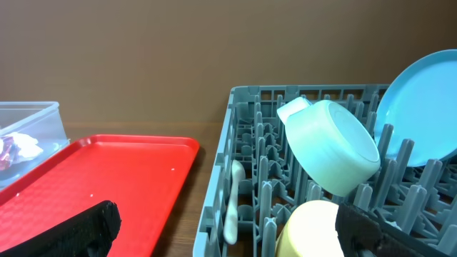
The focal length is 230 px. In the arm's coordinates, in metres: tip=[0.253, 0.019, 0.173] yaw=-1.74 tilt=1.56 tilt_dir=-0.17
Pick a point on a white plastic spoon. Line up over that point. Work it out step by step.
White plastic spoon: at (238, 174)
Spot straight below the gripper: below the image
Error right in the image ≈ 0.013 m
Error up in the image ≈ 0.226 m
Image right, in the arm's axes = (cos(yaw), sin(yaw)) = (cos(-1.74), sin(-1.74)) = (-0.168, -0.986)
Image up, in the arm's axes = (-sin(yaw), cos(yaw)) = (0.986, -0.168)
Move = error right · image right + error up · image up = 0.013 · (-0.168, -0.986) + 0.226 · (0.986, -0.168) = (0.221, -0.051) m
Target = tip + move = (0.253, 0.019) + (0.221, -0.051) = (0.474, -0.032) m
Distance to move = √(0.221² + (-0.051)²) = 0.227 m
Already lined up (within 0.02 m)? 0.227 ≥ 0.02, so no
